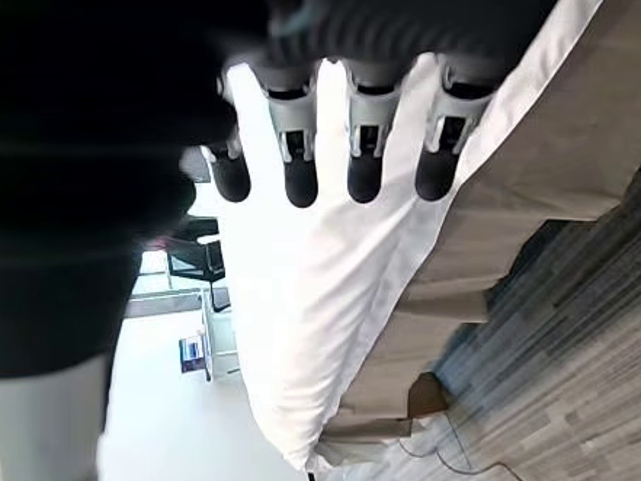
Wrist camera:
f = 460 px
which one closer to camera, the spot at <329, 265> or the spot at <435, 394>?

the spot at <329, 265>

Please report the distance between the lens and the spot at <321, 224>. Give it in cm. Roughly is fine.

around 50cm

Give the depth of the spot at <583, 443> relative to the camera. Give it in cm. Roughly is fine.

around 92cm

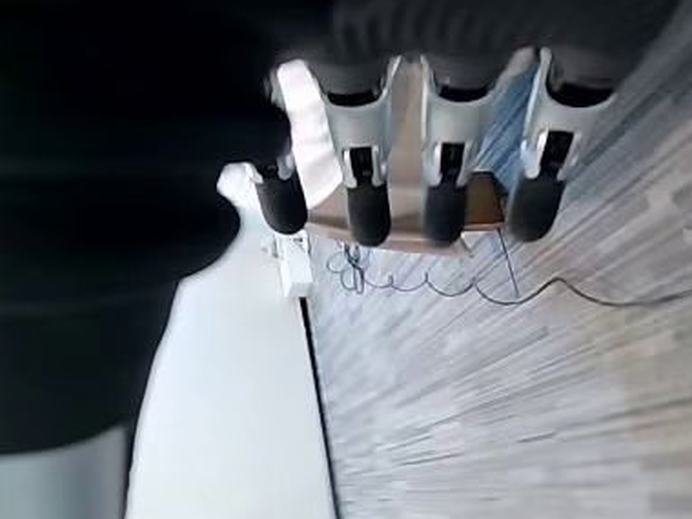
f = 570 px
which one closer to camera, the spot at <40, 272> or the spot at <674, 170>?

the spot at <40, 272>

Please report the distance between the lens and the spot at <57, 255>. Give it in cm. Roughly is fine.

around 6cm

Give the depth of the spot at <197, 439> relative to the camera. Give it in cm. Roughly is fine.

around 247cm

